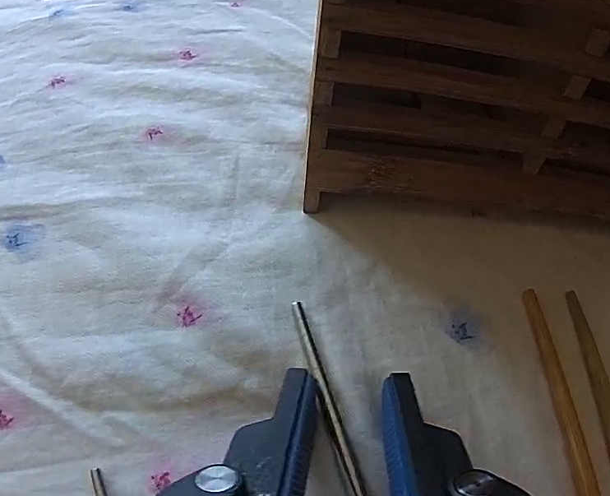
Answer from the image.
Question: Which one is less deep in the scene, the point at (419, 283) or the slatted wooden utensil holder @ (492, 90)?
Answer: the slatted wooden utensil holder @ (492, 90)

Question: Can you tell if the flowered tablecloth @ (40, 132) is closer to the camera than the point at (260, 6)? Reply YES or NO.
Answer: YES

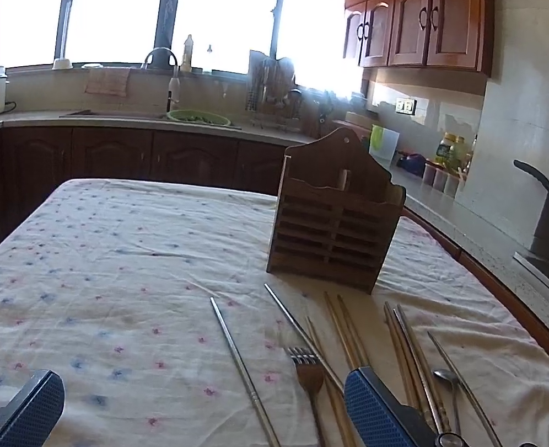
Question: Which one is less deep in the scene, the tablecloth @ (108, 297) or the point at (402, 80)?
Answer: the tablecloth @ (108, 297)

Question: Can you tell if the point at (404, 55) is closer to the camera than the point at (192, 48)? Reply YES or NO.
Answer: YES

